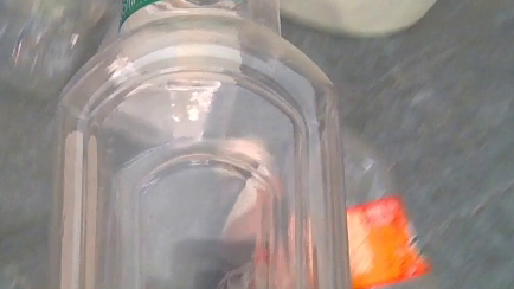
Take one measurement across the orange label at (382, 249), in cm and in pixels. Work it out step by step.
Actual span ~ 4.1 cm
Edges: (369, 203), (392, 283)
Span in pixels = sqrt((392 - 369)**2 + (283 - 203)**2) = 83 px
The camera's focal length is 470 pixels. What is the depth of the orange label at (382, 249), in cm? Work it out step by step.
Depth = focal length * actual span / span in pixels = 470 * 4.1 / 83 = 23.2 cm
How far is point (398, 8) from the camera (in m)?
0.378
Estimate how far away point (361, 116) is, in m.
0.350
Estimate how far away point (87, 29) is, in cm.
32.4
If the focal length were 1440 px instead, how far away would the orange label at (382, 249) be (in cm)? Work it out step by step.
Depth = focal length * actual span / span in pixels = 1440 * 4.1 / 83 = 71.1 cm
